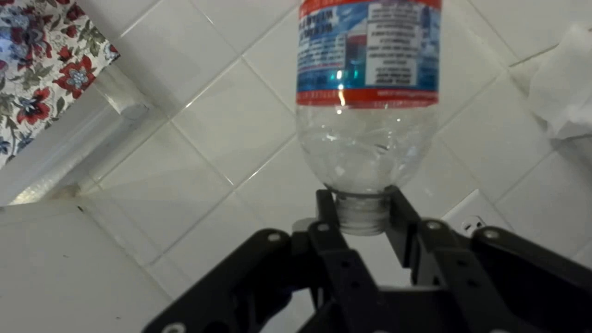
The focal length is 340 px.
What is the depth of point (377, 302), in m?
0.08
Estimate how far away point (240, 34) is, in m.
0.39
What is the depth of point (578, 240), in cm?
39.2
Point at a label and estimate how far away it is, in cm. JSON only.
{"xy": [368, 40], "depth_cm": 13.1}
